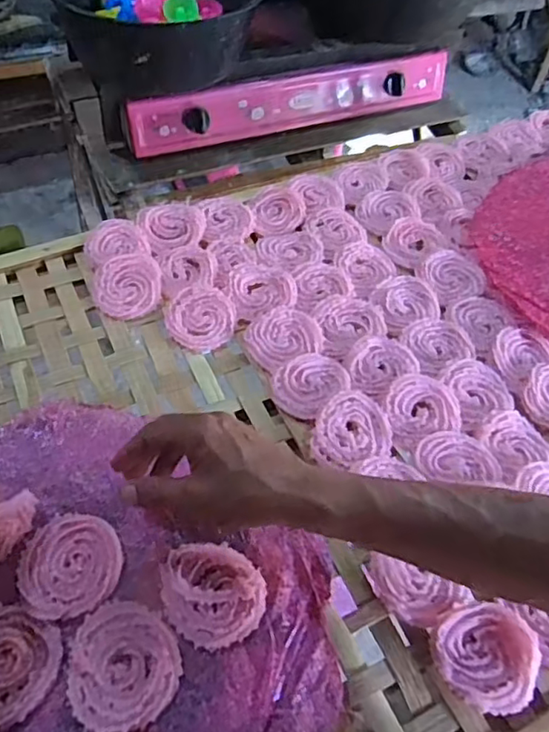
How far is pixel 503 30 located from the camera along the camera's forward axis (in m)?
2.386

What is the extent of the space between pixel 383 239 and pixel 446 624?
41.7 centimetres

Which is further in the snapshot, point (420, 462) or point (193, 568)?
point (420, 462)

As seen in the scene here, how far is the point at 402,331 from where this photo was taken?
24.45 inches

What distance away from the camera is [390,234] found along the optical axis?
704 mm

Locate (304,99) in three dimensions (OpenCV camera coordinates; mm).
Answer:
(58, -516, 1120)

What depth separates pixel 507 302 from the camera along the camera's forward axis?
25.57 inches

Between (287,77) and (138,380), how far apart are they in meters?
0.782

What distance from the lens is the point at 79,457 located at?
504 millimetres

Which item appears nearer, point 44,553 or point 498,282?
point 44,553

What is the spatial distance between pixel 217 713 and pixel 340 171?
0.607 m

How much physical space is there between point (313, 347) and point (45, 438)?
0.876 ft

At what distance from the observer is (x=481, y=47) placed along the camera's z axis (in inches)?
95.49

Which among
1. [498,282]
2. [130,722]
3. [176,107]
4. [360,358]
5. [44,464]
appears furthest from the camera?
[176,107]

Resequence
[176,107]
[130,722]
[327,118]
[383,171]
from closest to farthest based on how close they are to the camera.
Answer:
[130,722] → [383,171] → [176,107] → [327,118]

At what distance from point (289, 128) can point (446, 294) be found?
655mm

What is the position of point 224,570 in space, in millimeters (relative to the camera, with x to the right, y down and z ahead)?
(-38, 153, 456)

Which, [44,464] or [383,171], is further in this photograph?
[383,171]

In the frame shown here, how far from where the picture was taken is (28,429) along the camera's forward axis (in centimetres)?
52.0

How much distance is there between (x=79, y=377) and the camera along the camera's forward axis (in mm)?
569

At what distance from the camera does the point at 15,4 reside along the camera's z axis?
152.7 cm

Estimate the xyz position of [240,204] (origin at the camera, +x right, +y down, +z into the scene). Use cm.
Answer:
(-4.1, -19.6, 70.5)

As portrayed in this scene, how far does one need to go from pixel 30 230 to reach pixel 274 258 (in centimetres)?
140.1
